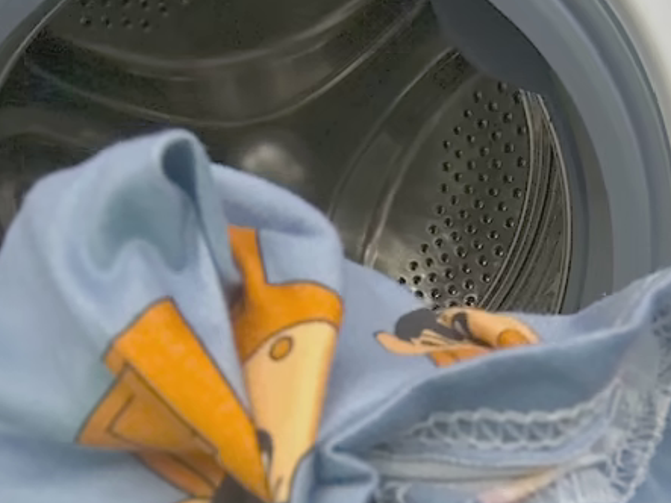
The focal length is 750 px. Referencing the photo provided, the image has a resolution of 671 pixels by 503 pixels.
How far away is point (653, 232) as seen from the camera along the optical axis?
1.015 feet

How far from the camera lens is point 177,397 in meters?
0.086

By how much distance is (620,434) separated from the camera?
11.2 cm

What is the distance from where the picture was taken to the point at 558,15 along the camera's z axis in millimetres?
276

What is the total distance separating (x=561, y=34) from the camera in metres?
0.278

